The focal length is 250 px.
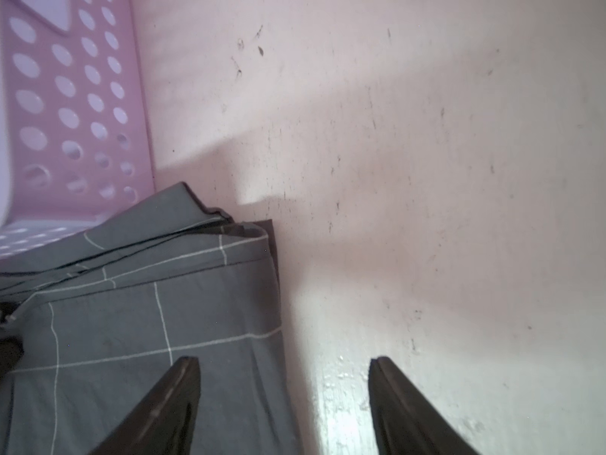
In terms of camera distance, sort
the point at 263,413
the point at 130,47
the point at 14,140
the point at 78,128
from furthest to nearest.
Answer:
1. the point at 130,47
2. the point at 263,413
3. the point at 78,128
4. the point at 14,140

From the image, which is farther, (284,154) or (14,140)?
(284,154)

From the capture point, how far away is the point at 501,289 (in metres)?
0.12

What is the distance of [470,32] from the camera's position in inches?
4.92

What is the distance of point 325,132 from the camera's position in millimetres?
139

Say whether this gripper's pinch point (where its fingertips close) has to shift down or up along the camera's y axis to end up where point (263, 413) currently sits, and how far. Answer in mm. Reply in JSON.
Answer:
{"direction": "down", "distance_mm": 42}

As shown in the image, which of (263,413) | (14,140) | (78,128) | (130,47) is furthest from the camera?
(130,47)

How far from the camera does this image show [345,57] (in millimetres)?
138

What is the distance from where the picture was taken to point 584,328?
112 mm

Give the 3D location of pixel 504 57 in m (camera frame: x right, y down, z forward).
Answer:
(0.092, -0.073, 0.122)

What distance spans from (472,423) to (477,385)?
0.053ft

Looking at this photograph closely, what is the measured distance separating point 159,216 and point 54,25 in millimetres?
90

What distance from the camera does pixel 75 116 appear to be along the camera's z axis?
11.2cm

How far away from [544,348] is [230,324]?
146 mm

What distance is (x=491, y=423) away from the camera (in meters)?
0.12

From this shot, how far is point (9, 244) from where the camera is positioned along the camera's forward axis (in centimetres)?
11.4

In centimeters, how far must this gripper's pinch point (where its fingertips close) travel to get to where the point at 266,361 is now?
4.4

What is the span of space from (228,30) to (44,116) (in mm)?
107

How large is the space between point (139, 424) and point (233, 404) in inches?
3.50

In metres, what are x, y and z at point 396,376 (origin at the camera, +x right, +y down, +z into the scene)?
(0.029, 0.043, 0.081)

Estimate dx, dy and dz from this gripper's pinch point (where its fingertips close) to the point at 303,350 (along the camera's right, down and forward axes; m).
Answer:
(0.004, 0.012, 0.044)

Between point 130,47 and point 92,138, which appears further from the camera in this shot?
point 130,47

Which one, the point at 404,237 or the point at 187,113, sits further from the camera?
the point at 187,113

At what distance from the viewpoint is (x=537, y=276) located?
0.381 feet

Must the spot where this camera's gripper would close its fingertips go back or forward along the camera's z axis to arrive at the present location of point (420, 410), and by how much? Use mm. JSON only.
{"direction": "back", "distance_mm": 27}

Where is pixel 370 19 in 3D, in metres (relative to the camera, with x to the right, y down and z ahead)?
(0.035, -0.102, 0.136)

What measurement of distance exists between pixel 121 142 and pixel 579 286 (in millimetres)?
229
